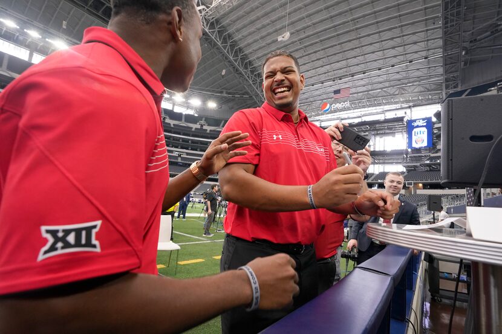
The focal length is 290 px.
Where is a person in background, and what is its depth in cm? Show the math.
Location: (337, 219)
Edges: (322, 292), (348, 125)
Size in the image = sqrt((348 - 322)**2 + (292 - 125)**2) = 169 px
Actual size ~ 85.5 cm
Distance from the camera = focal length * actual size / size in the image = 290 * 85.5 / 169 = 146.7 cm
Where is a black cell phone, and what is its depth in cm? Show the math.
Location: (353, 139)
Edges: (340, 133), (365, 145)
Size in the image = sqrt((365 - 340)**2 + (145 - 133)**2) = 28 px
Actual size ~ 14.1 cm
Distance from the camera = focal length * actual size / size in the image = 290 * 14.1 / 28 = 146.0 cm
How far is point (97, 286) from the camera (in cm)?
54.0
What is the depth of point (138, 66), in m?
0.722
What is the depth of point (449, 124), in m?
1.076
